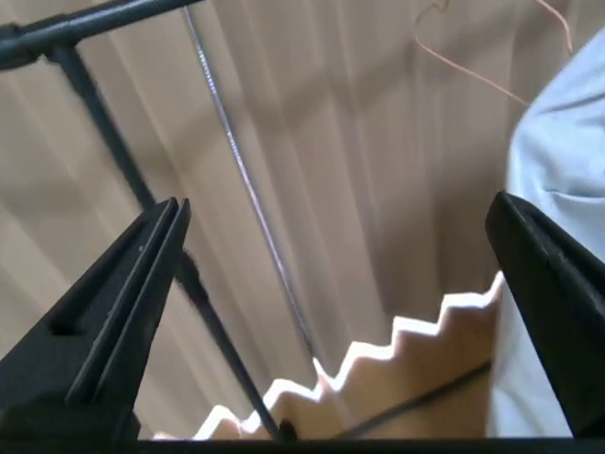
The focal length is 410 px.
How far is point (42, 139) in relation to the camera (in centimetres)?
64.5

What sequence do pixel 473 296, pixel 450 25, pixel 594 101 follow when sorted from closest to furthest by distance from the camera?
pixel 594 101
pixel 450 25
pixel 473 296

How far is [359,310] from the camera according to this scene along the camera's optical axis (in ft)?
3.803

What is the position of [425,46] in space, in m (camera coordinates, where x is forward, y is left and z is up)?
(0.787, -0.233, 0.347)

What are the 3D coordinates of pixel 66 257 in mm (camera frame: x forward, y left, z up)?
(750, 433, -56)

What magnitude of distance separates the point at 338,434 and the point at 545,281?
1.145 metres

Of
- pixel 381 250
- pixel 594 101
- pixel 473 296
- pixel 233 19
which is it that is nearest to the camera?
pixel 594 101

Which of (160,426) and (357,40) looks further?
(160,426)

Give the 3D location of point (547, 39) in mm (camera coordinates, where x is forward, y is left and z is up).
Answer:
(874, -523, 401)

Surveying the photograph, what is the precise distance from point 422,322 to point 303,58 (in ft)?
2.998

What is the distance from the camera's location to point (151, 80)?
2.179 ft

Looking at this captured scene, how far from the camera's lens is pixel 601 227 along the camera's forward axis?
0.387 meters

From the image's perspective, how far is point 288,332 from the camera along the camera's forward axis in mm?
1057

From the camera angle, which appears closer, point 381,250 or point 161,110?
point 161,110

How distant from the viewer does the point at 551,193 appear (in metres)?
0.376

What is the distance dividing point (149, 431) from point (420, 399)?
2.496ft

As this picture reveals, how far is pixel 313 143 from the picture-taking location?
0.811m

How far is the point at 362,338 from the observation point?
1.241 meters

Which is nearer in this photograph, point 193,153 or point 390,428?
point 193,153

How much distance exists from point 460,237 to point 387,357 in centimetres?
42.6

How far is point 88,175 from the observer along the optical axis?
685mm

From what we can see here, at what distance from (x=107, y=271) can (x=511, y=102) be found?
101.8 centimetres

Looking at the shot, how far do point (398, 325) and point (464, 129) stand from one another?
62.8 centimetres
